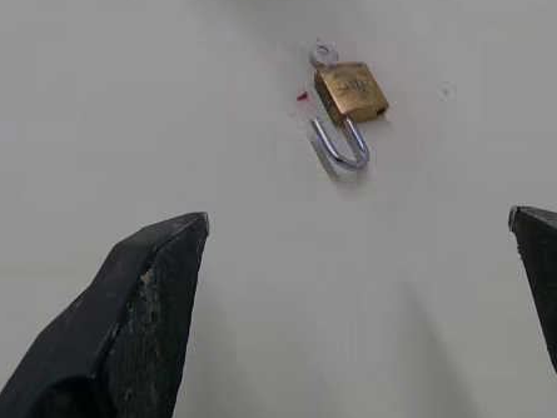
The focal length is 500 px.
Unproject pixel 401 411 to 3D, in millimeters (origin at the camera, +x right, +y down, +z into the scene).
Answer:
(37, 60, 147)

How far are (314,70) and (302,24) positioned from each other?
27 millimetres

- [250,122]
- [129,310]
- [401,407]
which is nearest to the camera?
[129,310]

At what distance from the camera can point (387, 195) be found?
0.600ft

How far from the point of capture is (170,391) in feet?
0.27

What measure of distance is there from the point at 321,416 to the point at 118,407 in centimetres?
8.8

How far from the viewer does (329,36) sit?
214mm

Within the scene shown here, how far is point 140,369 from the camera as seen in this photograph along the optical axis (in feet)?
0.23

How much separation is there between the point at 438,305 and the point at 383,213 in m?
0.04

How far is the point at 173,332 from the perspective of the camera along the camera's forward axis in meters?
0.08

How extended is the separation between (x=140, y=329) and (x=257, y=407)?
71mm

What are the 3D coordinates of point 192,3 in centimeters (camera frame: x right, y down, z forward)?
(-3.5, -8.5, 20.1)

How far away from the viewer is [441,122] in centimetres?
20.8

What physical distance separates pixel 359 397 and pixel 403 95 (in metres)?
0.13

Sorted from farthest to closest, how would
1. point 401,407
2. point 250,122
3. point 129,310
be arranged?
point 250,122
point 401,407
point 129,310

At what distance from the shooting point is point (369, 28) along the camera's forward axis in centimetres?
22.4

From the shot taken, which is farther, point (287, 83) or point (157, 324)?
point (287, 83)

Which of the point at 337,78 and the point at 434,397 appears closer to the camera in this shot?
the point at 434,397

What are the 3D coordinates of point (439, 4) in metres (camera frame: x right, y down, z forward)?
(0.084, -0.107, 0.246)

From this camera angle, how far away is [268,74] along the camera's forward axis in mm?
195

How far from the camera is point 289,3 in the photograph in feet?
0.71

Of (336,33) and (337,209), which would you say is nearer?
(337,209)
